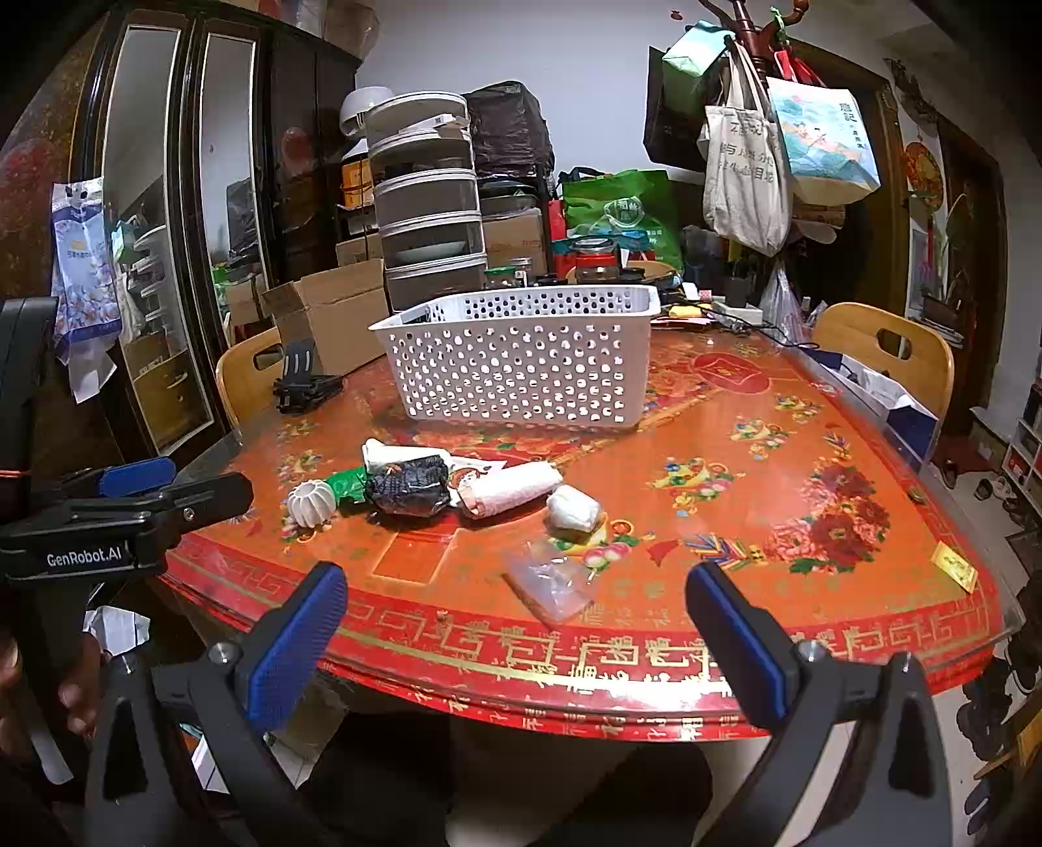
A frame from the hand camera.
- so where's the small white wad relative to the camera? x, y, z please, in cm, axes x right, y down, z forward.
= (3.9, 4.2, 27.0)
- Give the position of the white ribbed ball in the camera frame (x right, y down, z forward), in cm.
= (-16.8, 4.5, 29.6)
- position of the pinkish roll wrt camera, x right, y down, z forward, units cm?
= (-0.3, 3.1, 29.5)
